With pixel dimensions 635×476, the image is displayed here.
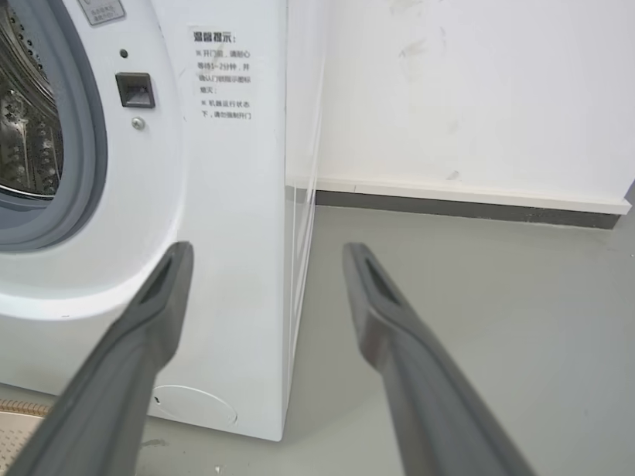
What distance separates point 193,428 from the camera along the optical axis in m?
0.524

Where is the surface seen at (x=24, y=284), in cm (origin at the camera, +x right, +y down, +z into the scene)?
(-31.7, 5.1, 36.7)

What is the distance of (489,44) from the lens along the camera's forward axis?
726 millimetres

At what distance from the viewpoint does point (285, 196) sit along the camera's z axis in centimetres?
25.3

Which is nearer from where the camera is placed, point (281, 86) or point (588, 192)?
point (281, 86)

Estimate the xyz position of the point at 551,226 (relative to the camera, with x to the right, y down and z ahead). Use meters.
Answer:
(0.533, -0.027, 0.945)

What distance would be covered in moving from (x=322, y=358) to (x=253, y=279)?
0.378 m

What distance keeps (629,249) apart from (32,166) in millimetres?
1193

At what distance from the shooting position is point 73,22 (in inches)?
8.02

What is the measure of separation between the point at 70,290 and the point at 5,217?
0.103 metres

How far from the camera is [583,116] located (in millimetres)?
793

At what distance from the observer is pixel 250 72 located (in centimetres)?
19.7

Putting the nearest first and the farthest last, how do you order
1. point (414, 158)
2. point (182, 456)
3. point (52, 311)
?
1. point (52, 311)
2. point (182, 456)
3. point (414, 158)

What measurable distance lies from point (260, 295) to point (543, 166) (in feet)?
2.567

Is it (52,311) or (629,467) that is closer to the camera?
(52,311)

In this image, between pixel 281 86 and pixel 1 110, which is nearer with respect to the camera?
pixel 281 86

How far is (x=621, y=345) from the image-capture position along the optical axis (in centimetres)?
70.3

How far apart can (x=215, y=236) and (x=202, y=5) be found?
14.9 cm

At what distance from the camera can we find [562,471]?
1.755ft

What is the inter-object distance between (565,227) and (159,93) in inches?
38.70

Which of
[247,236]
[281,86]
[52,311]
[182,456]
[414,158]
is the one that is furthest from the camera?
[414,158]

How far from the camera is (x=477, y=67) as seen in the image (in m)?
0.753

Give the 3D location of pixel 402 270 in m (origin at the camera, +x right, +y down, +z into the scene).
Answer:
(0.169, 0.065, 0.806)
